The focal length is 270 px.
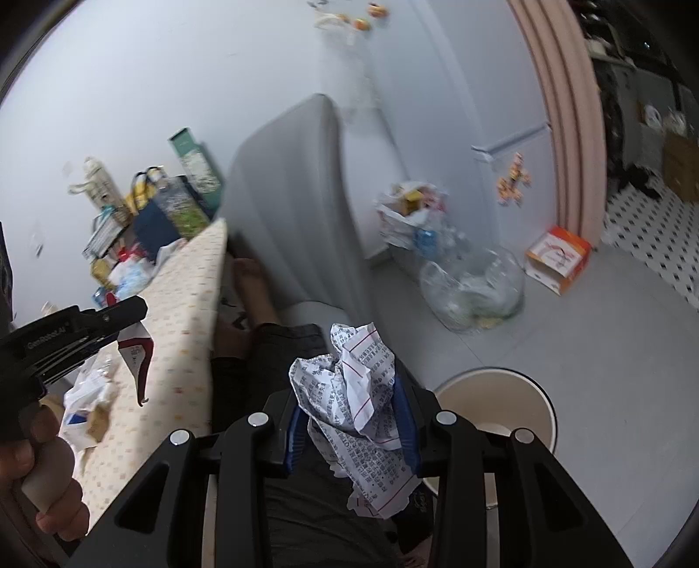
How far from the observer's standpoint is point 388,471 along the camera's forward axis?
0.281 ft

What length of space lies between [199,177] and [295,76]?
0.555 meters

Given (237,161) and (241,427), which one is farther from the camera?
(237,161)

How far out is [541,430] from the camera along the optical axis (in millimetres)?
318

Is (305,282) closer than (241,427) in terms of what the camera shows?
No

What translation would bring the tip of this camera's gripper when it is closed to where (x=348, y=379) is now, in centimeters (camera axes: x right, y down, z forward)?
(-0.1, -0.7, -3.3)

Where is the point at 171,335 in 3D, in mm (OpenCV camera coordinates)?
(-222, 45, 282)

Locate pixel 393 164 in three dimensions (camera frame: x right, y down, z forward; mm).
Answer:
(205, -624, 1114)

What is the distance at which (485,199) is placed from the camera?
0.765 m

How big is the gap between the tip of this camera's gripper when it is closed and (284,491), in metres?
0.205

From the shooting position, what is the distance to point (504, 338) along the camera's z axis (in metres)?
0.832

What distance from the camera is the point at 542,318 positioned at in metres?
0.799

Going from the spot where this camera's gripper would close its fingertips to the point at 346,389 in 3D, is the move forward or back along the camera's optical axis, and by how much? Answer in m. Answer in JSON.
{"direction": "back", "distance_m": 0.033}

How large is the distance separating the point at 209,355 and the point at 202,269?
182 mm

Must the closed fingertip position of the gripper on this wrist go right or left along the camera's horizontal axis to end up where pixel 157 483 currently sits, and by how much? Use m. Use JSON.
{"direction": "left", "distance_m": 0.053}

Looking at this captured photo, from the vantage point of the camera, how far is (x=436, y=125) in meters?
0.716

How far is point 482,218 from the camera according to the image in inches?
32.99

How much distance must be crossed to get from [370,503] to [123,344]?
190 millimetres

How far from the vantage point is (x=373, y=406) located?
0.296 feet

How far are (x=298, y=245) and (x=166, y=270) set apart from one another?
1.140ft

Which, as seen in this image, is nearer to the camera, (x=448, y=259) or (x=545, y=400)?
(x=545, y=400)

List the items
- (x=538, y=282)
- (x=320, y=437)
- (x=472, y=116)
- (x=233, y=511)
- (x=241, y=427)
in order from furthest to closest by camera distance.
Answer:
1. (x=538, y=282)
2. (x=472, y=116)
3. (x=320, y=437)
4. (x=241, y=427)
5. (x=233, y=511)

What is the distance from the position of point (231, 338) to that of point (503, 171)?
3.056 feet

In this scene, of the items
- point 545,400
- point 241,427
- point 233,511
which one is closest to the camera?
point 233,511

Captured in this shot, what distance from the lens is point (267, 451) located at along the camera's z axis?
6.6 cm

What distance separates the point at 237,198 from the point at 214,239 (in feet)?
0.480

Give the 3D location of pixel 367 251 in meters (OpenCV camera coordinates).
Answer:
(0.090, -0.240, 1.336)
